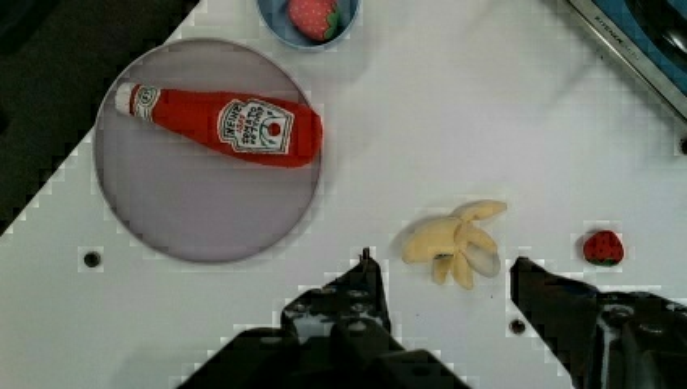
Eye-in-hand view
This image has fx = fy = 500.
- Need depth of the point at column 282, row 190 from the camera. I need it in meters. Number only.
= 0.58
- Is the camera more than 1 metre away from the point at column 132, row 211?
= nope
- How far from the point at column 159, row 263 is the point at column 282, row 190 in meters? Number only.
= 0.17
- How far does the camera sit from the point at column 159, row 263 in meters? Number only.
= 0.58
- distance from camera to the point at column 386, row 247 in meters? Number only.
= 0.58
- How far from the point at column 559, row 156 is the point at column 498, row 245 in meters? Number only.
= 0.13
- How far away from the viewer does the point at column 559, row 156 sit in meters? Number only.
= 0.58
